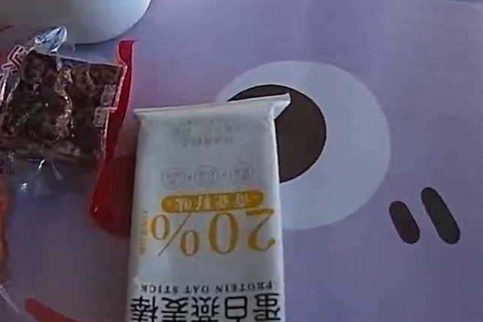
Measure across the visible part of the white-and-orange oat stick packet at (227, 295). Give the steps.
Actual span ≈ 4.1 cm
Edges: (127, 299), (283, 294)
Span in the image = √((283 - 127)² + (299 - 294)²) = 156 px
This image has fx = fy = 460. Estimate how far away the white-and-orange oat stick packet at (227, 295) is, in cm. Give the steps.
Depth = focal length × actual span / span in the image = 460 × 4.1 / 156 = 12.1 cm
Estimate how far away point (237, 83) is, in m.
0.17
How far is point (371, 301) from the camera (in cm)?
12.9
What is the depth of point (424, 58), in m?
0.15
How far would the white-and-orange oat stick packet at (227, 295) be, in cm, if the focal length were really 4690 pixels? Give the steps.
Depth = focal length × actual span / span in the image = 4690 × 4.1 / 156 = 123.3 cm
